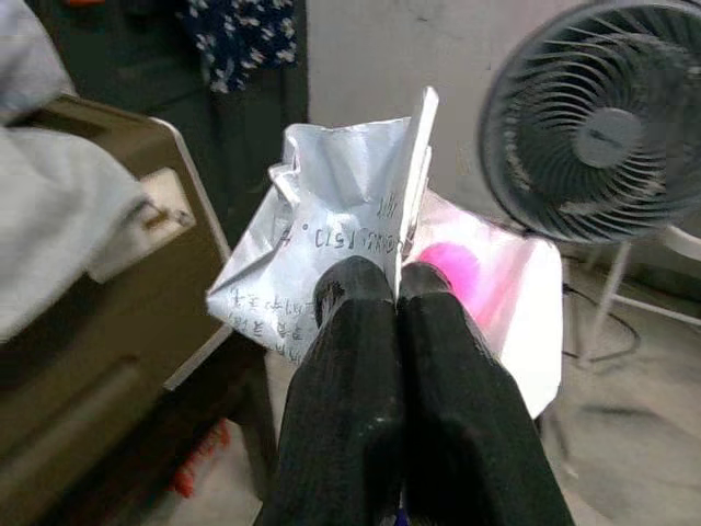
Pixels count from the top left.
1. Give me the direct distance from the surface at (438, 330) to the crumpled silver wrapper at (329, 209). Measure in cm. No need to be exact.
Around 7 cm
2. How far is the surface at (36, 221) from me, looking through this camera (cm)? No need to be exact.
Around 26 cm
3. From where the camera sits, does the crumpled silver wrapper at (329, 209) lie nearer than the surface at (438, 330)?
No
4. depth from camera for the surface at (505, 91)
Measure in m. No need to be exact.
Around 0.49 m
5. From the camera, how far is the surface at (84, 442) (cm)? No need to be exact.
Around 33 cm
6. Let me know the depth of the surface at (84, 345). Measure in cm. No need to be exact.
Around 31 cm
